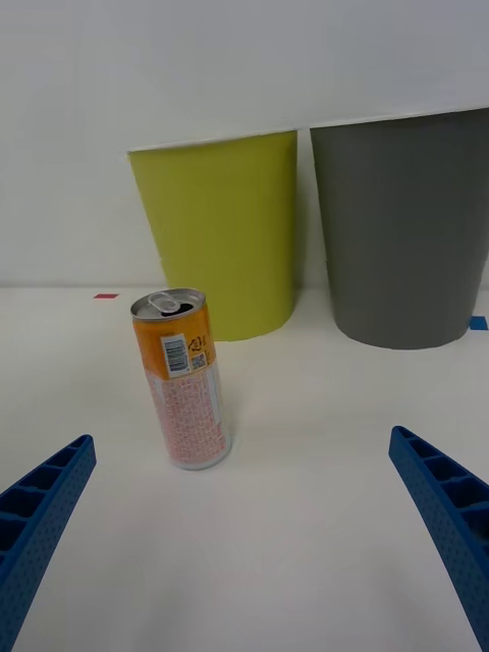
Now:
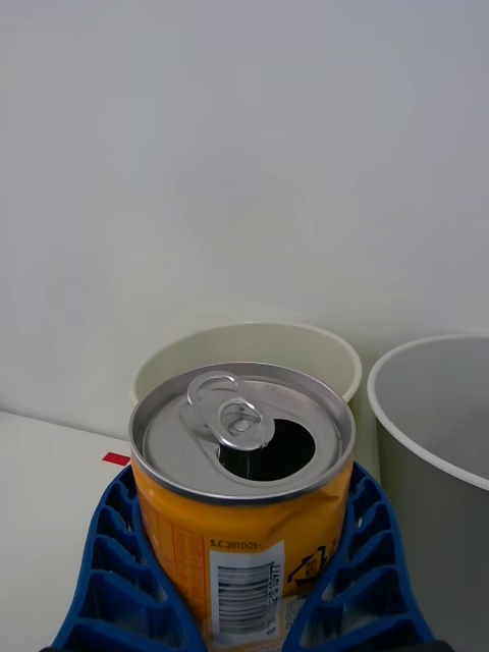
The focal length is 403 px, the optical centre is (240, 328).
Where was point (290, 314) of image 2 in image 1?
[249, 121]
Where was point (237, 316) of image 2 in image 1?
[206, 132]
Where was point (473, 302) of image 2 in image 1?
[387, 80]
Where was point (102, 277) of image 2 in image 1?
[87, 117]
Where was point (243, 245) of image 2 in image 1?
[207, 61]
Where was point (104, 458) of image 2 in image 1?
[94, 297]
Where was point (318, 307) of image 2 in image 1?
[270, 109]
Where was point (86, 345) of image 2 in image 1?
[74, 193]
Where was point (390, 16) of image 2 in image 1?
out of view
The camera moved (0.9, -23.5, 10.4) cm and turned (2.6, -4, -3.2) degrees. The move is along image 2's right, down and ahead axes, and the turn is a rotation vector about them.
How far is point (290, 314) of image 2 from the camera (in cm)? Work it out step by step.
Same point in image 1: (249, 121)
Lens distortion: small
Corrected for the turn = (249, 121) rotated by (-2.6, 4, 3.2) degrees = (288, 144)
Parallax in y = 144 - 314 = -170 px
Pixels from centre = 144 - 328 = -184 px
Depth = (focal length * move down - pixels from centre * move ahead) / parallax = (403 * (-23.5) - (-184) * 10.4) / (-170) = (-9470.5 - (-1913.6)) / (-170) = -7556.9 / (-170) = 44.5 cm
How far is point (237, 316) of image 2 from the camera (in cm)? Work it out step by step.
Same point in image 1: (206, 132)
Lens distortion: small
Corrected for the turn = (206, 132) rotated by (-2.6, 4, 3.2) degrees = (245, 154)
Parallax in y = 154 - 316 = -162 px
Pixels from centre = 154 - 328 = -174 px
Depth = (focal length * move down - pixels from centre * move ahead) / parallax = (403 * (-23.5) - (-174) * 10.4) / (-162) = (-9470.5 - (-1809.6)) / (-162) = -7660.9 / (-162) = 47.3 cm
